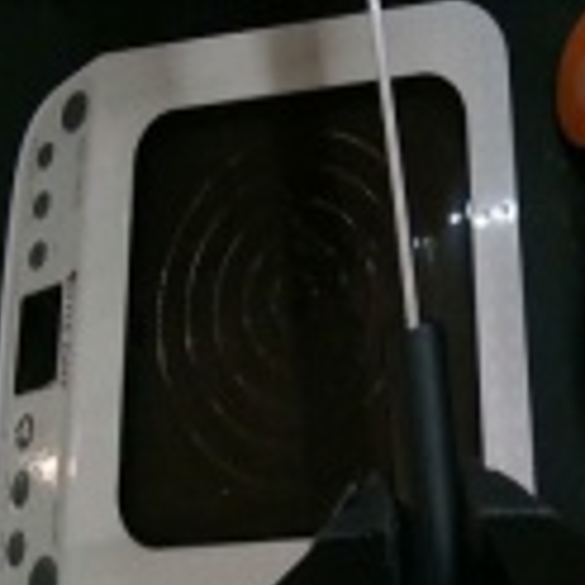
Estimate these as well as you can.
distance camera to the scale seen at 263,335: 24.9 centimetres
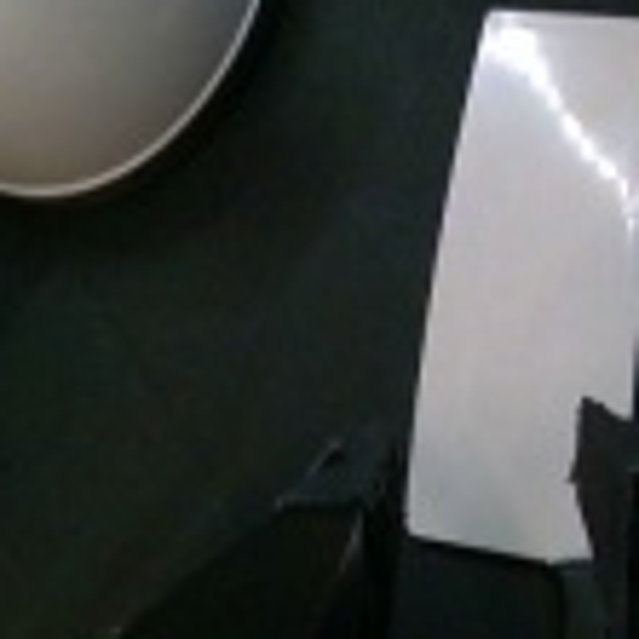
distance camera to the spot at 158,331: 23.9 centimetres
